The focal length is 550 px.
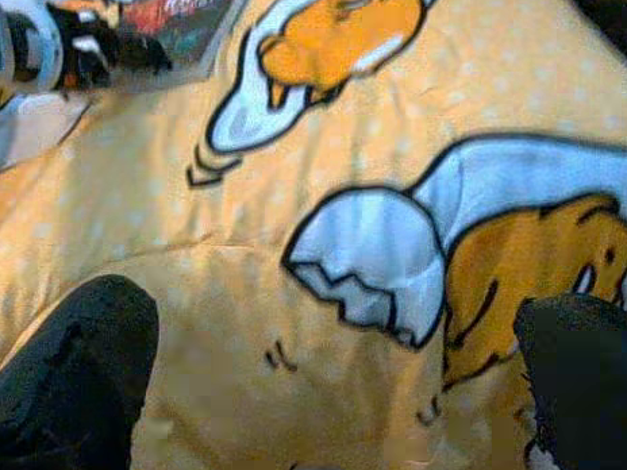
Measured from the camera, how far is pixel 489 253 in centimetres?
35.8

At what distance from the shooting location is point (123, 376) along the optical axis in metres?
0.080

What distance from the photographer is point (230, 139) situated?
398 mm

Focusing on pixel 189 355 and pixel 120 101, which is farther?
pixel 120 101

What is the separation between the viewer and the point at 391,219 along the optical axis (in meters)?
0.352

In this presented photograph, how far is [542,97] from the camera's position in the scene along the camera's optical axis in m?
0.364

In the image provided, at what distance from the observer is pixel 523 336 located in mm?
103

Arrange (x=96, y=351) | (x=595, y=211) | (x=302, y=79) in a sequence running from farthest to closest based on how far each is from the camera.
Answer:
(x=302, y=79), (x=595, y=211), (x=96, y=351)

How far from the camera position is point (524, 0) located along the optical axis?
428mm

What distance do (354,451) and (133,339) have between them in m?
0.391

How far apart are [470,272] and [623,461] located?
0.295 metres

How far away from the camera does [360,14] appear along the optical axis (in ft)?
1.469

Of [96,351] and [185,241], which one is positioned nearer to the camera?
[96,351]

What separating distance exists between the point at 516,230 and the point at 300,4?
26.7cm

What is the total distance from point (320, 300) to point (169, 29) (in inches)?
12.42

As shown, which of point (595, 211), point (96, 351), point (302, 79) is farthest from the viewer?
point (302, 79)

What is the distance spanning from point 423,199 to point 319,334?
0.363 feet

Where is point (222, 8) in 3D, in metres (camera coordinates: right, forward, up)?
(-0.084, 0.503, 0.205)

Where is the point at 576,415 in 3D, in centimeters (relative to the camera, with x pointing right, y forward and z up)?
(4.0, 8.4, -2.8)

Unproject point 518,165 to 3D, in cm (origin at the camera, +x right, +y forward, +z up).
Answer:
(13.0, 35.3, 4.4)

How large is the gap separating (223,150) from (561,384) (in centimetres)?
33.4

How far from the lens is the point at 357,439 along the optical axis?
1.396 ft
